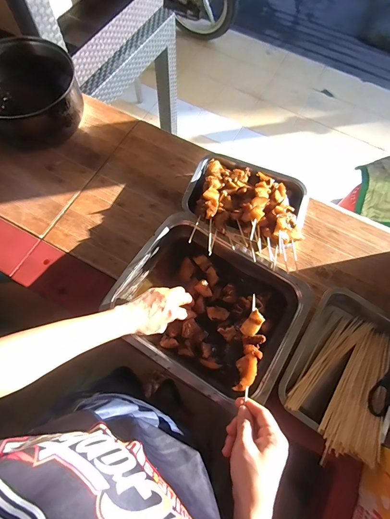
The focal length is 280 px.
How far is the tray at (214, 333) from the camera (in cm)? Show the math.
Endpoints: (127, 264), (286, 360)
True size ≈ 35.7 cm
Apparent size = √((286 − 127)² + (360 − 264)²) = 186 px
Distance from the camera = focal length × true size ÷ apparent size = 280 × 35.7 ÷ 186 = 53.7 cm
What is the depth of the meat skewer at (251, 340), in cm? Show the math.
Endpoints: (255, 296), (244, 399)
True size ≈ 16.3 cm
Apparent size = √((255 − 244)² + (399 − 296)²) = 104 px
Distance from the camera = focal length × true size ÷ apparent size = 280 × 16.3 ÷ 104 = 43.9 cm
